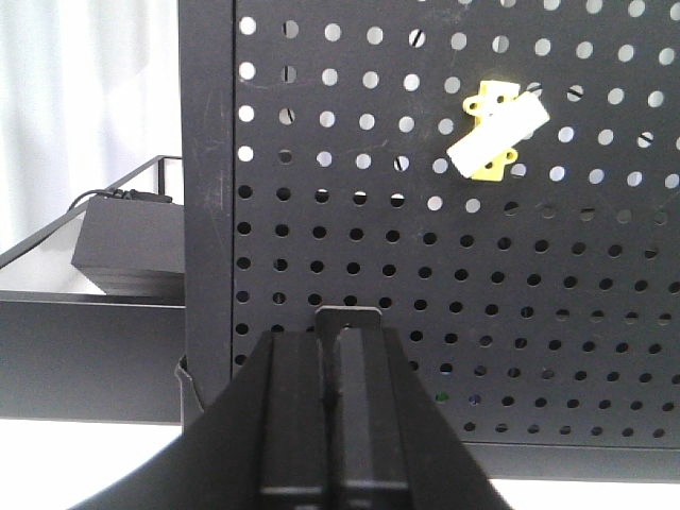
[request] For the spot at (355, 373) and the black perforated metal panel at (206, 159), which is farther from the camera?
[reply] the black perforated metal panel at (206, 159)
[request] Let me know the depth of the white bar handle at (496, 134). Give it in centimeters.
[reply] 19.3 cm
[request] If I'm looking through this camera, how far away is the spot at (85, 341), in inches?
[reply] 10.5 in
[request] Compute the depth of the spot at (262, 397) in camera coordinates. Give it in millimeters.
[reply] 84 mm
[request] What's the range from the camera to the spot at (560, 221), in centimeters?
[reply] 21.8 cm
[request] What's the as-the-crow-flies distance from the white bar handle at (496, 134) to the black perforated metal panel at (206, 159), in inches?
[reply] 4.4 in
